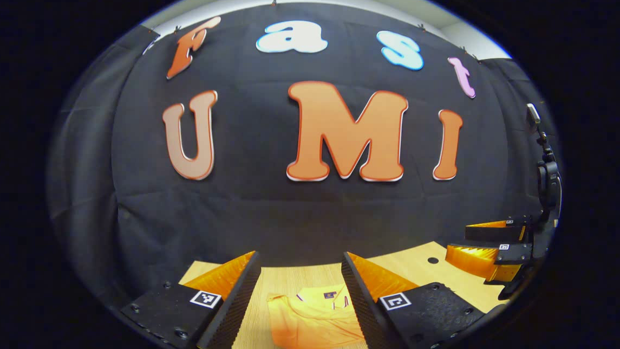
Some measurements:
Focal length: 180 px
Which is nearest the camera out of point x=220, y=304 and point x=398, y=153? point x=220, y=304
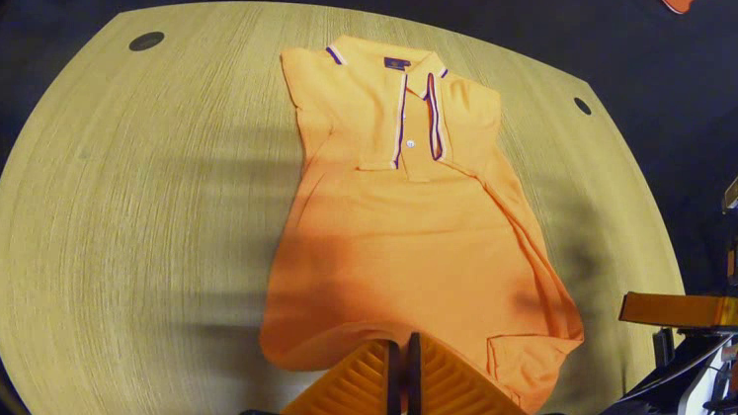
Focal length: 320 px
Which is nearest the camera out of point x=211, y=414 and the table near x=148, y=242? point x=211, y=414
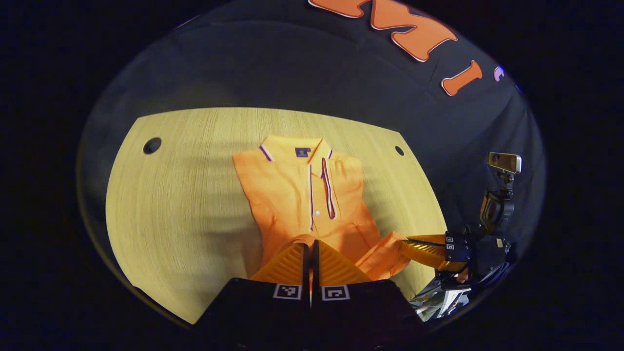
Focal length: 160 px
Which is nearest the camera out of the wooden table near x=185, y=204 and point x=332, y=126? wooden table near x=185, y=204
